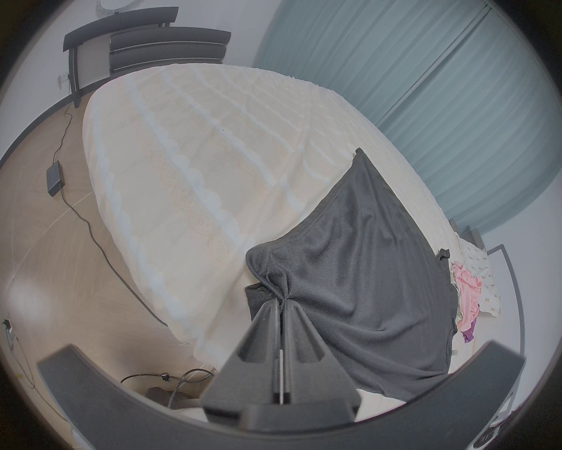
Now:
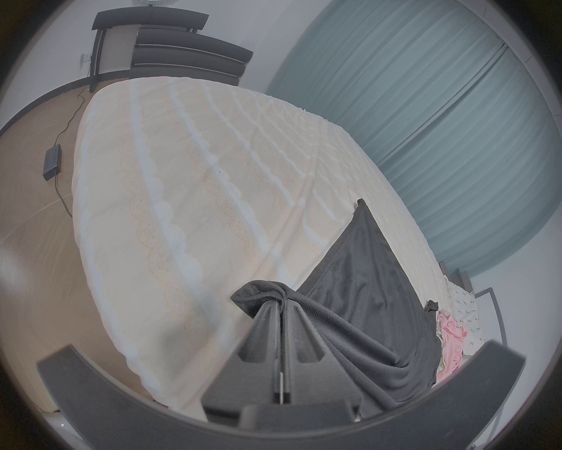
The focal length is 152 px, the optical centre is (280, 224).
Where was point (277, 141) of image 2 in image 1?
[271, 105]
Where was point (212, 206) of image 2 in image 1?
[222, 154]
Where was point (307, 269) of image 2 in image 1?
[313, 200]
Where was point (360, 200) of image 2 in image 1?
[358, 149]
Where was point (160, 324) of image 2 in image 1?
[185, 245]
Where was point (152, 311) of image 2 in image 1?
[177, 235]
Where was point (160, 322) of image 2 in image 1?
[186, 243]
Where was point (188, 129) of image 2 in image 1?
[188, 103]
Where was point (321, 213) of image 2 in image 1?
[320, 158]
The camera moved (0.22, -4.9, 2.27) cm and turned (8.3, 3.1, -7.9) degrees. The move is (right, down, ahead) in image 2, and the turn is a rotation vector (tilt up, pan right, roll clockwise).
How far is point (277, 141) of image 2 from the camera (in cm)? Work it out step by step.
Same point in image 1: (271, 105)
Lens distortion: too large to triangulate
Estimated depth ≈ 29.8 cm
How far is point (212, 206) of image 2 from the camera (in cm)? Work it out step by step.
Same point in image 1: (222, 154)
Lens distortion: too large to triangulate
Estimated depth ≈ 14.3 cm
